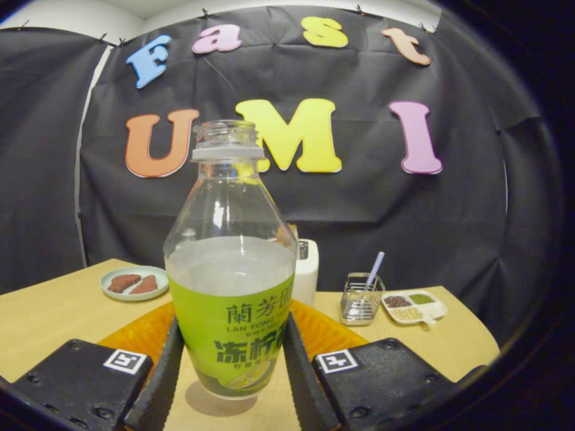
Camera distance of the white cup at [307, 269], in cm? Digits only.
39.4
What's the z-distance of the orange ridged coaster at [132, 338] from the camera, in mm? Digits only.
74
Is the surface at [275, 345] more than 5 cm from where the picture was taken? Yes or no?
Yes.
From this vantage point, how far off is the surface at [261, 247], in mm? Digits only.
91
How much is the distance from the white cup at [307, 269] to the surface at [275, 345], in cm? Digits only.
29.1
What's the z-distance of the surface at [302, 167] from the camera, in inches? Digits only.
25.7
